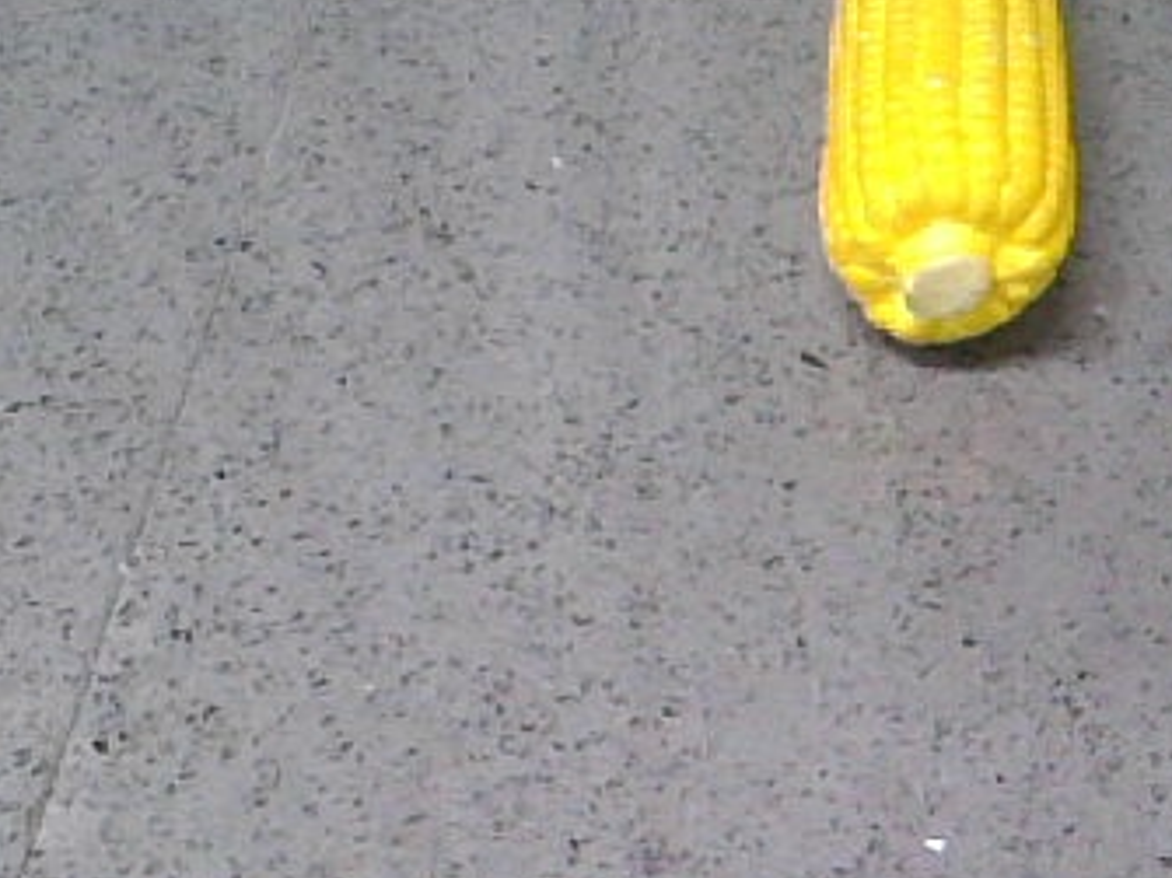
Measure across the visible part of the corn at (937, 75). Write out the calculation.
Physical size: about 4.8 cm
Edge pixels: (830, 75), (1068, 75)
Size in pixels = 1068 - 830 = 238 px
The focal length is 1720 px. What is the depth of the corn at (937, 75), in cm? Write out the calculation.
Distance from the camera = focal length * physical size / size in pixels = 1720 * 4.8 / 238 = 34.7 cm
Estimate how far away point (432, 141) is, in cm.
38.6
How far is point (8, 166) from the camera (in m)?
0.379
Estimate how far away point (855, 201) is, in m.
0.326
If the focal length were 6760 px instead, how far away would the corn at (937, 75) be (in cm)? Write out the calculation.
Distance from the camera = focal length * physical size / size in pixels = 6760 * 4.8 / 238 = 136.3 cm
